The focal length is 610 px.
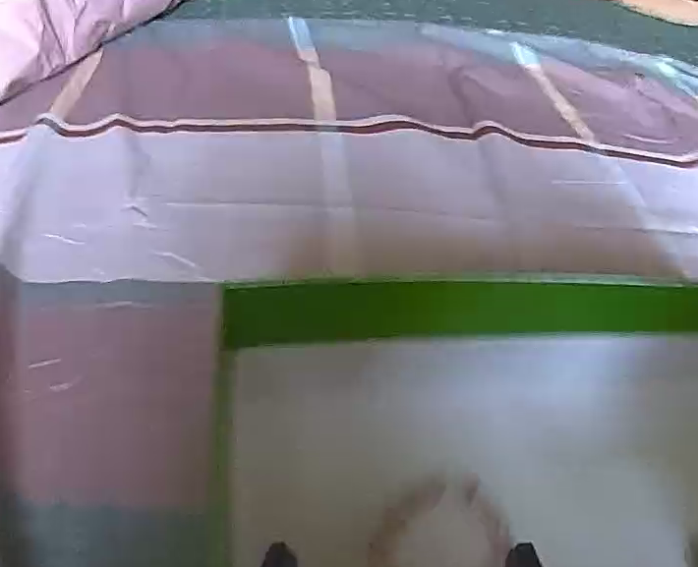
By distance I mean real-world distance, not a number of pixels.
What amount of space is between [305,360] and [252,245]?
111 mm

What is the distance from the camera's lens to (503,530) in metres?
0.218

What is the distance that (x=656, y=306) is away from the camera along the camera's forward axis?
23.0 centimetres

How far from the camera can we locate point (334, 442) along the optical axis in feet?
0.786

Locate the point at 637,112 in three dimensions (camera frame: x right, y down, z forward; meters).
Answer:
(0.252, -0.165, 0.490)

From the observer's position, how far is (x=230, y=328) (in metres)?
0.212

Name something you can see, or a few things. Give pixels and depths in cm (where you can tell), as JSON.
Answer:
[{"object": "striped bedsheet", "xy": [27, 391], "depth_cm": 25.2}, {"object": "pink bead bracelet", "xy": [435, 543]}]

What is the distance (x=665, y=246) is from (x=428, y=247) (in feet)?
0.533

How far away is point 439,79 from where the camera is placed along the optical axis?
1.586 feet

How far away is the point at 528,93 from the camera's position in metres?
0.484

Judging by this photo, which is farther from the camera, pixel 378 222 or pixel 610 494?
pixel 378 222

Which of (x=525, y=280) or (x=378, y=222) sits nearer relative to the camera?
(x=525, y=280)

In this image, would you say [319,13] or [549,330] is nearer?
[549,330]

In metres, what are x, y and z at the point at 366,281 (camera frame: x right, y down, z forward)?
(0.006, -0.001, 0.207)

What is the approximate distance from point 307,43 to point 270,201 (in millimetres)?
231

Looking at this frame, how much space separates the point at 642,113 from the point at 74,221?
0.463 metres

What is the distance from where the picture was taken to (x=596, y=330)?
0.778ft

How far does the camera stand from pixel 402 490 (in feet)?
0.747
